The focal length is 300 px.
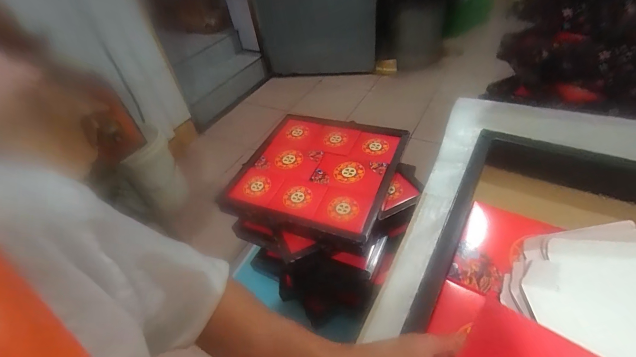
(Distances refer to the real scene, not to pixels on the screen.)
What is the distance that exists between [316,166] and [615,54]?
0.740 metres

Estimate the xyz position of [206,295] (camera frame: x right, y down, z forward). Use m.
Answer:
(-0.100, 0.106, 0.274)

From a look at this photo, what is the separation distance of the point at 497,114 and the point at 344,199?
15.35 inches

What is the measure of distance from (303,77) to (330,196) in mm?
1726

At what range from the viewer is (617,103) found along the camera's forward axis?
26.79 inches

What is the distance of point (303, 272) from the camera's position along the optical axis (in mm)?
841

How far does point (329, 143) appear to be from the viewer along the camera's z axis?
3.231 ft

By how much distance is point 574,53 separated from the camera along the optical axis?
2.355 ft

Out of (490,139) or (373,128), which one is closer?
(490,139)

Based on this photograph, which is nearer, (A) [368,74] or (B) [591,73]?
(B) [591,73]

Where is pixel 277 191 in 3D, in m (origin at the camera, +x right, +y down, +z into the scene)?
(-0.113, 0.035, 0.843)

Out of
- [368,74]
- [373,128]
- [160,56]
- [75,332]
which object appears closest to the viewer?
[75,332]

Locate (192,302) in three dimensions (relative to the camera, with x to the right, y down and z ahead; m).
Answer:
(-0.110, 0.109, 0.266)

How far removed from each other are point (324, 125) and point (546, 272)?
86.1 cm

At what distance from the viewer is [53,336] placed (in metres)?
0.141

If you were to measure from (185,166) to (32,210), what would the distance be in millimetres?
1650

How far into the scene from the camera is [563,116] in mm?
583

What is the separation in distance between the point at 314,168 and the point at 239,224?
0.276m

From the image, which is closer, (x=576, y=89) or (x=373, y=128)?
(x=576, y=89)

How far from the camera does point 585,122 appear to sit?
0.564 metres

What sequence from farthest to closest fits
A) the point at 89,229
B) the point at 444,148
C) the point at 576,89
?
the point at 576,89 → the point at 444,148 → the point at 89,229

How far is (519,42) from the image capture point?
85.7cm

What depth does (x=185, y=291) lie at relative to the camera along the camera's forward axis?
0.259 meters
